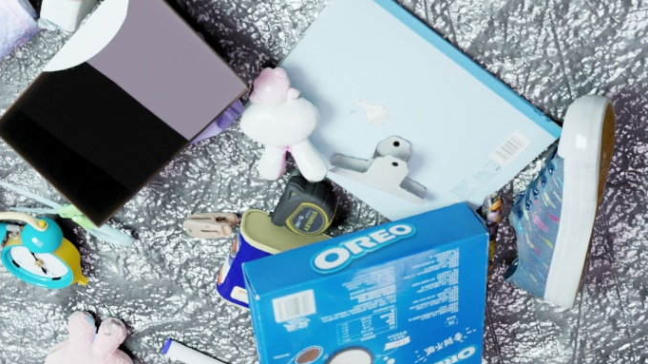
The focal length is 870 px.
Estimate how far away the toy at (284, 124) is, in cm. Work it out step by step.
Endpoints: (264, 68), (280, 177)
Physical span ≈ 10.4 cm
Apparent span = √((280 − 264)² + (177 − 68)²) = 110 px
Depth = focal length × physical span / apparent span = 870 × 10.4 / 110 = 82.3 cm
